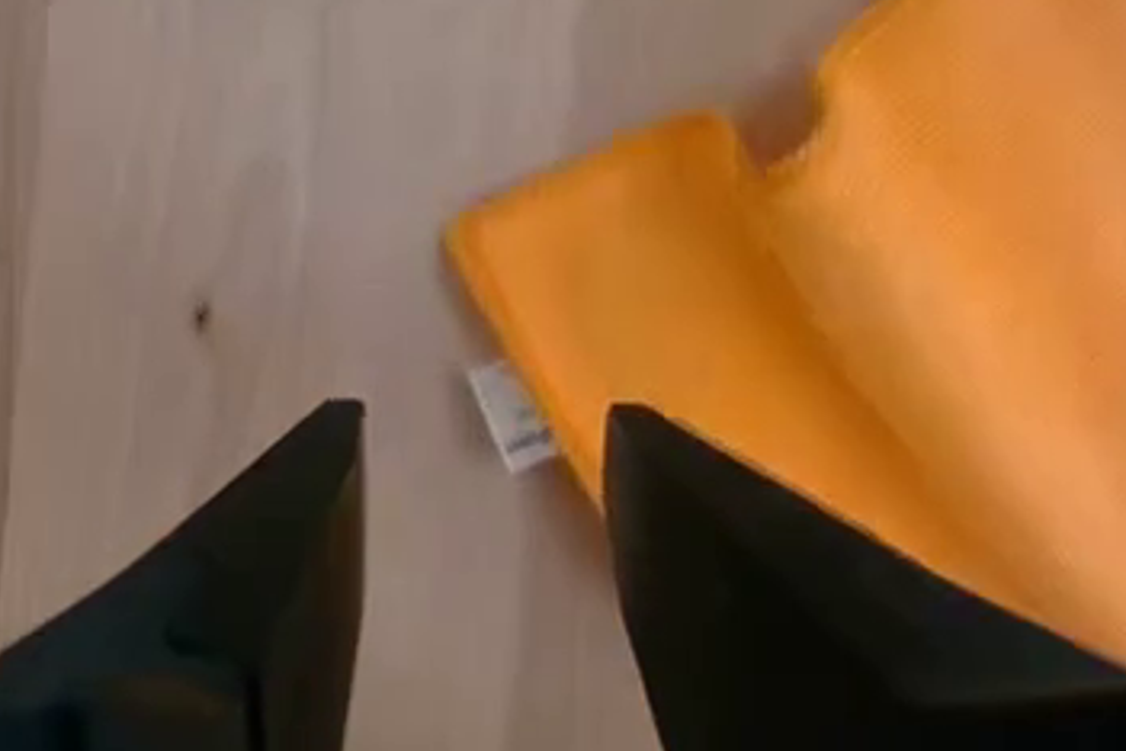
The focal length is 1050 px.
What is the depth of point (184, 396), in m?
0.183
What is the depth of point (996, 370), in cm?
20.2
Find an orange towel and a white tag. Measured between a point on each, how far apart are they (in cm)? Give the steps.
Orange towel: at (1044, 319), depth ≈ 21.0 cm
White tag: at (524, 441), depth ≈ 20.0 cm
Gap across the image ≈ 10.9 cm
Depth gap = 21.0 - 20.0 = 1.0 cm
Distance = sqrt(gap across the image^2 + depth gap^2) = sqrt(10.9^2 + 1.0^2) = 10.9 cm
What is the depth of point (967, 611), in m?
0.063
